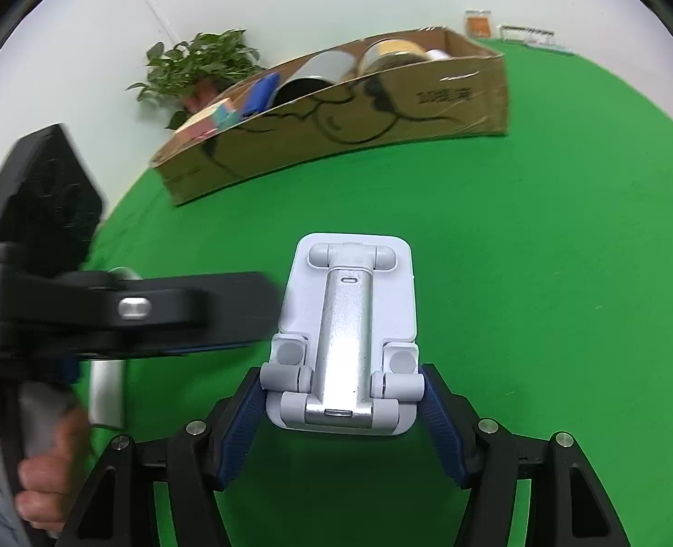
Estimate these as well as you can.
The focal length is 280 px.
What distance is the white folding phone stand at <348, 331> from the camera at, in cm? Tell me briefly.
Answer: The white folding phone stand at <348, 331> lies at roughly 10.6 cm from the camera.
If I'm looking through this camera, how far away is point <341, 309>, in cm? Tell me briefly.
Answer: Relative to the camera, point <341, 309> sits at a depth of 11.0 cm.
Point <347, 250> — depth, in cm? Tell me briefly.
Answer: From the lens, point <347, 250> is about 12.6 cm away.
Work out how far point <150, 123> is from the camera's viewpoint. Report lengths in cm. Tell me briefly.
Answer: The camera sees point <150, 123> at a depth of 70.0 cm.
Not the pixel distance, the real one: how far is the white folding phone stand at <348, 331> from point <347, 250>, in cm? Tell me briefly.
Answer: Straight-line distance, the white folding phone stand at <348, 331> to point <347, 250>: 3.9 cm.
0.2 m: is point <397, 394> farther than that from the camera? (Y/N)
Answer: N
